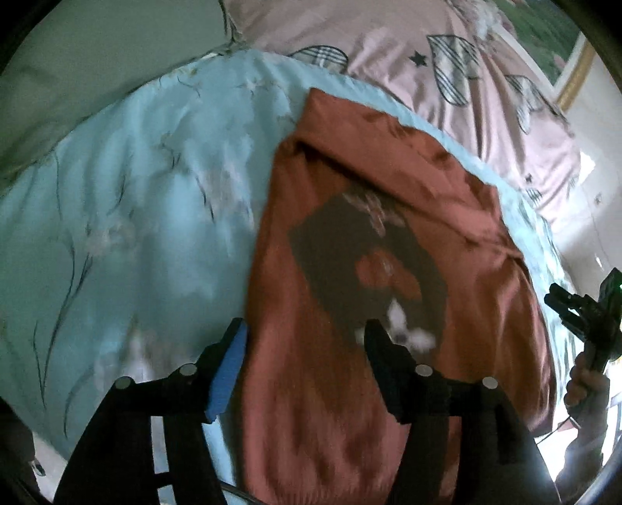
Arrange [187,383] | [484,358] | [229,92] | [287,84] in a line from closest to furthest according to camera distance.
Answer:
[187,383], [484,358], [229,92], [287,84]

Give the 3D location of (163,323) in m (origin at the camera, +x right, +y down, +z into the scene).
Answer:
(-0.080, 0.034, 0.114)

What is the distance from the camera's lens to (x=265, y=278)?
14.6cm

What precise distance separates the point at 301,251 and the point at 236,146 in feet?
0.474

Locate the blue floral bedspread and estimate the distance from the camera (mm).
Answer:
[136, 194], 150 mm

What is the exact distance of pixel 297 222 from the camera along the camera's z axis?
0.183 meters

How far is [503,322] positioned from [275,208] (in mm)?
304

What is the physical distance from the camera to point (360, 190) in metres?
0.245

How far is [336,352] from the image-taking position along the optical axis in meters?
0.136

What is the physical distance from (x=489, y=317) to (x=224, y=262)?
274 mm

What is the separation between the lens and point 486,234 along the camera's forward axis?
32.7 centimetres

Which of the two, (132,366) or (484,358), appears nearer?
(132,366)

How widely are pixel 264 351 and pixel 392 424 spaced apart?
0.315ft

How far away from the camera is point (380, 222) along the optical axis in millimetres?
228

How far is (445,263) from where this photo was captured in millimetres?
242

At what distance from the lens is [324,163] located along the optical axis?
0.246 m

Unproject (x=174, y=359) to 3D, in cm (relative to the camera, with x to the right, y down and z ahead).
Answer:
(-7.0, 5.2, 10.7)

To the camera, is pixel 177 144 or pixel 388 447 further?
pixel 177 144
